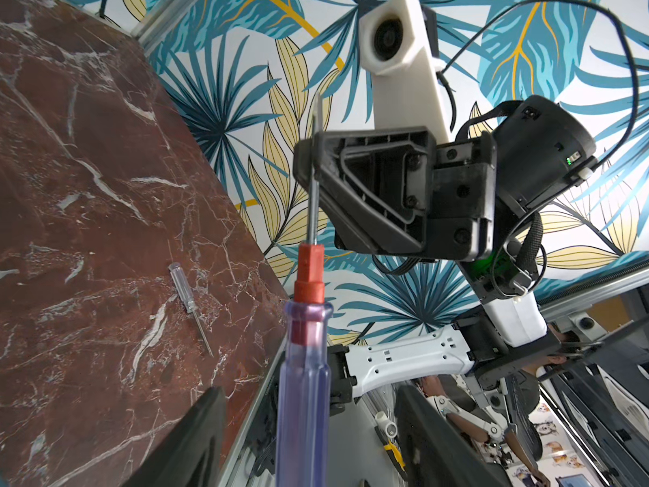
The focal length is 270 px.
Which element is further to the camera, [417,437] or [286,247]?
[286,247]

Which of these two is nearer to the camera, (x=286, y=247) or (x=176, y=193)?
(x=176, y=193)

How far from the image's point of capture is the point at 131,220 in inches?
14.90

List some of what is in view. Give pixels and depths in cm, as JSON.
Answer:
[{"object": "screwdriver", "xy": [308, 287], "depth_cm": 9.8}]

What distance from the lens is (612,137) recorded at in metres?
0.57

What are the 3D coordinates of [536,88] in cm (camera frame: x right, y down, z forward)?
(42.3, -29.0, 56.8)

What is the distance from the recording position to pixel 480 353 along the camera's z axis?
43.4cm

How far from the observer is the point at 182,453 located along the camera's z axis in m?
0.06

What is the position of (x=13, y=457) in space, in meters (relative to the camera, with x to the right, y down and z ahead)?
(-0.238, 0.152, 0.195)

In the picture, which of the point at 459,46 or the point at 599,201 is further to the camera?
the point at 599,201

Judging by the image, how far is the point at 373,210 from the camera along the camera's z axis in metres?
0.13

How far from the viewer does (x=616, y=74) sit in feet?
1.78

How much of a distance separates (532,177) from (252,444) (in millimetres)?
447

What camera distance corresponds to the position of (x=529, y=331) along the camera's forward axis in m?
0.39

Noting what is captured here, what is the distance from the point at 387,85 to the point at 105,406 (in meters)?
0.37

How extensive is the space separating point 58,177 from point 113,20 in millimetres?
468

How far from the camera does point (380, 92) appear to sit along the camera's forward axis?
181 mm

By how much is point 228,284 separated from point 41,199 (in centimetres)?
28.9
